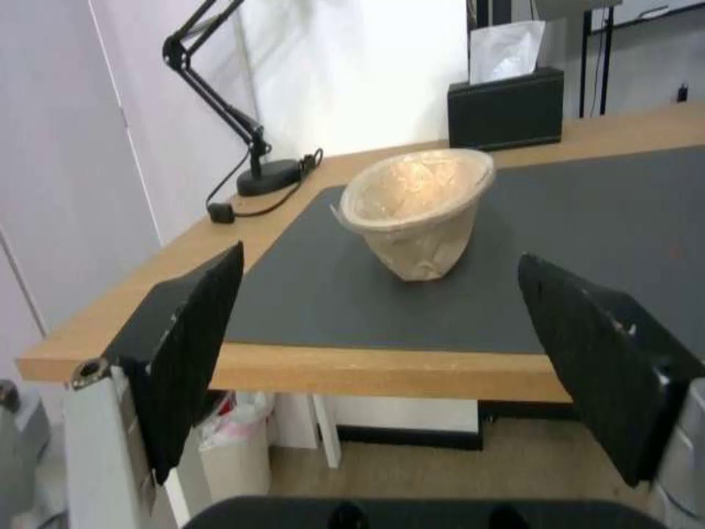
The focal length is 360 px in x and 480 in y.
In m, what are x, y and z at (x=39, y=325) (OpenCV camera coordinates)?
(-0.707, 0.099, 0.793)

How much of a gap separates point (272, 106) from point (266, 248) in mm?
511

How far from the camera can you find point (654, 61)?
232.4 cm

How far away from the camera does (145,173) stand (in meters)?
1.069

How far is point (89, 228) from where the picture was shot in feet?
2.988

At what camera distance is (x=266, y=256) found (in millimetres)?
485

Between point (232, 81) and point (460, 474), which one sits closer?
point (232, 81)

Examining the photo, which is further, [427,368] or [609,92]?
[609,92]

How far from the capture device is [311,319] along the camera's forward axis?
0.351m

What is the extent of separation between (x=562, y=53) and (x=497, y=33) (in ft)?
7.259

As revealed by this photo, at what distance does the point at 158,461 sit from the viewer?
0.080 metres

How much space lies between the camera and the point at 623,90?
7.917 ft

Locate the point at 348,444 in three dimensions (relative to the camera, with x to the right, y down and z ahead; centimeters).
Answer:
(-1.3, 46.8, 124.7)

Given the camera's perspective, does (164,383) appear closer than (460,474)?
Yes

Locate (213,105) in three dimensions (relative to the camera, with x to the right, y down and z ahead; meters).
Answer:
(-0.294, -0.257, 0.751)

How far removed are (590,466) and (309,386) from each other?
3.526ft

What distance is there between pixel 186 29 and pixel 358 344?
675 mm

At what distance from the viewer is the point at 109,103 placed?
0.967 meters

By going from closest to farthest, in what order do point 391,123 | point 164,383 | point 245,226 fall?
1. point 164,383
2. point 245,226
3. point 391,123

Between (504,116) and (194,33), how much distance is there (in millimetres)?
631

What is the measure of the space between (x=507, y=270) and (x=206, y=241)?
1.512 ft

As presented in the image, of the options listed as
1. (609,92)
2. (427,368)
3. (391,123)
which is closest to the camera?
(427,368)

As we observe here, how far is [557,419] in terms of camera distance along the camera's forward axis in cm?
116.3
